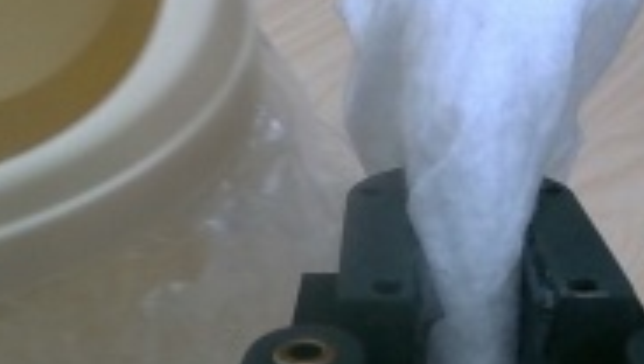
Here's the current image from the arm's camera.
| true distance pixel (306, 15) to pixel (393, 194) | 309 millimetres |
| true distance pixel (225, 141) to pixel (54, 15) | 50 millimetres |
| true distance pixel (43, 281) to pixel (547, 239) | 85 millimetres |
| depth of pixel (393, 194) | 99 millimetres |
